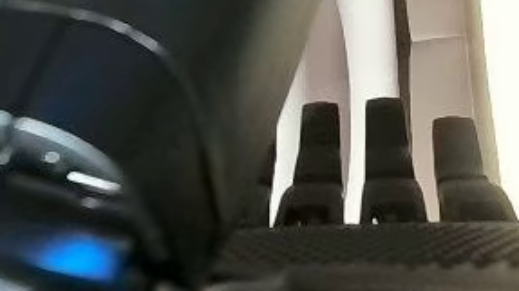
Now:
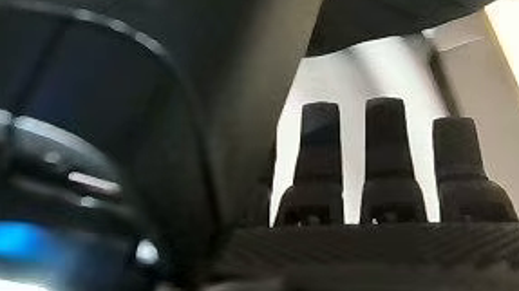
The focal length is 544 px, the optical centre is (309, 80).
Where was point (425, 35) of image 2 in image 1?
out of view
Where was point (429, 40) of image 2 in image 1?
out of view
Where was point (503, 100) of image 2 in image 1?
out of view
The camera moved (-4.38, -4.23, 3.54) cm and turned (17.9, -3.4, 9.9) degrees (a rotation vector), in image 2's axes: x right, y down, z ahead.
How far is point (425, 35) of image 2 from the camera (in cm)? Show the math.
In image 1: out of view, so can't triangulate
Depth by eye ≈ 61.4 cm
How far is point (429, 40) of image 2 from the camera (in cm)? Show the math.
In image 1: out of view, so can't triangulate
Depth by eye ≈ 60.8 cm
